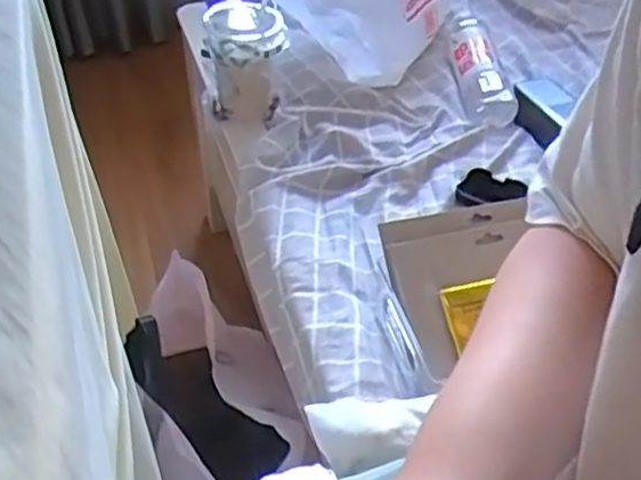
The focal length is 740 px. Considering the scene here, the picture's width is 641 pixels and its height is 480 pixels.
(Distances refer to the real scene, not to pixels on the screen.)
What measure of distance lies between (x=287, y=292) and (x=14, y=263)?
18.24 inches

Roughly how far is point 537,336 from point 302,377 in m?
0.401

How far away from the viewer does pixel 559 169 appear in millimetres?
419

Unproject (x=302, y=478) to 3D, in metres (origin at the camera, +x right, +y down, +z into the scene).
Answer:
(-0.011, 0.150, 0.461)

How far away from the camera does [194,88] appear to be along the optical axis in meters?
1.210

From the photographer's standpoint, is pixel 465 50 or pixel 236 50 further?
pixel 465 50

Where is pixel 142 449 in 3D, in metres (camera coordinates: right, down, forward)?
(-0.176, 0.207, 0.719)

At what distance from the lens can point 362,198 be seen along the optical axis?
0.842 metres

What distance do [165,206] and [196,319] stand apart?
44.0cm

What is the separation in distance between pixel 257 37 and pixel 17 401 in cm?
69.0

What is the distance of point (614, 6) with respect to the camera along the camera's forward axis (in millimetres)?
1237

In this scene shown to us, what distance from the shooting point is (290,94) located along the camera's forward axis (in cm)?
100.7

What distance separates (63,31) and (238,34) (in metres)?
1.091

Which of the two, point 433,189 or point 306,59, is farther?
point 306,59

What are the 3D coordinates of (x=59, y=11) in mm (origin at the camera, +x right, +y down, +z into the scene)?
(-612, -536, 1721)

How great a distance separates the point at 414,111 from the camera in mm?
965

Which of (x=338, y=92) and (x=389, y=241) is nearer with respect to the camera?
(x=389, y=241)

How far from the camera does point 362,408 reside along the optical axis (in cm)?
53.1

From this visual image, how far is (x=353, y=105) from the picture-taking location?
0.964 meters

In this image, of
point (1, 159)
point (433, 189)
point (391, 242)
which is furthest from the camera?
point (433, 189)

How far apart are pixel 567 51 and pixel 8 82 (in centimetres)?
91.2

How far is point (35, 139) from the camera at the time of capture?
0.353 meters

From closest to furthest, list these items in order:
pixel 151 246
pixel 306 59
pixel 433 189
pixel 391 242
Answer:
1. pixel 391 242
2. pixel 433 189
3. pixel 306 59
4. pixel 151 246
